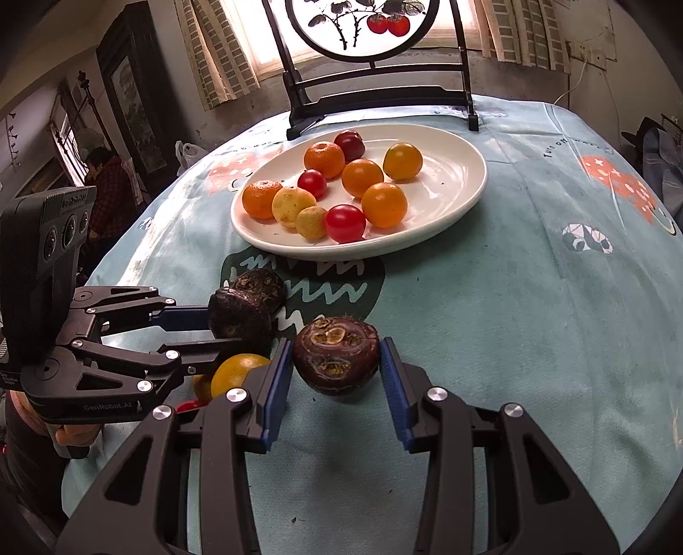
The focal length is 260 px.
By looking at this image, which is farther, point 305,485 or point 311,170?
point 311,170

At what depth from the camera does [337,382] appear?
0.11 m

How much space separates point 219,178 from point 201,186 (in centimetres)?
3.6

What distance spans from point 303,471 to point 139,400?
0.286 feet

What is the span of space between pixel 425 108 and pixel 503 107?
18.3 centimetres

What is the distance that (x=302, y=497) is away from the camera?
9.8 centimetres

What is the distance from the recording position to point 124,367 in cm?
9.1

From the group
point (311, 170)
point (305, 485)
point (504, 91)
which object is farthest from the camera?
point (504, 91)

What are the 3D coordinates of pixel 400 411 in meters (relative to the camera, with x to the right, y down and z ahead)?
(0.020, 0.044, 0.078)

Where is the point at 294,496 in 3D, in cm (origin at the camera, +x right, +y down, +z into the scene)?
(-2.3, 11.2, 9.9)

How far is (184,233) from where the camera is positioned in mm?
307

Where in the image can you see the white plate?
(460, 188)

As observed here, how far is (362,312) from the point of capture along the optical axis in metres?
0.17

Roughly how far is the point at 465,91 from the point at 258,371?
0.50m

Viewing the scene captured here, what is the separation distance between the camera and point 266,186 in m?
0.24

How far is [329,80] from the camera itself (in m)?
0.41

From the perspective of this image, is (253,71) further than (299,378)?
Yes

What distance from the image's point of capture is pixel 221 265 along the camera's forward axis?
0.24 metres
